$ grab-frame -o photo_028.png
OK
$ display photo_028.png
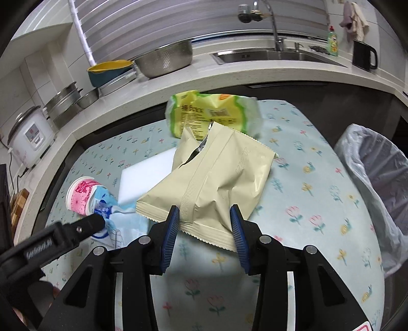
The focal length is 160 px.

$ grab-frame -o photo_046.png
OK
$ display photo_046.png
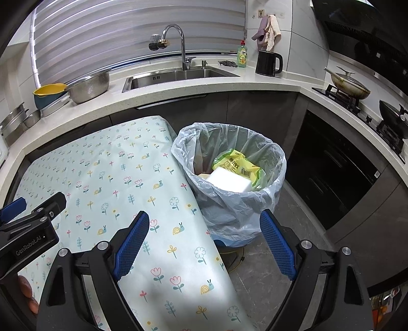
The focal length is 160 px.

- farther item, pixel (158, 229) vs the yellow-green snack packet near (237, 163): the yellow-green snack packet near (237, 163)
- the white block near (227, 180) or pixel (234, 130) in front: the white block near (227, 180)
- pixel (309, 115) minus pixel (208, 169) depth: 0.258 m
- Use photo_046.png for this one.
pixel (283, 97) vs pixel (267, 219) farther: pixel (283, 97)
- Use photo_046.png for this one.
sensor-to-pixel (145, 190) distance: 0.277 m
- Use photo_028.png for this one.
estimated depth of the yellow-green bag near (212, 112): 0.229 m
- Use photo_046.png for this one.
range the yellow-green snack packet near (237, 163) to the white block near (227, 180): 0.095 m
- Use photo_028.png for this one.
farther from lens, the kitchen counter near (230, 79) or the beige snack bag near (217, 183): the kitchen counter
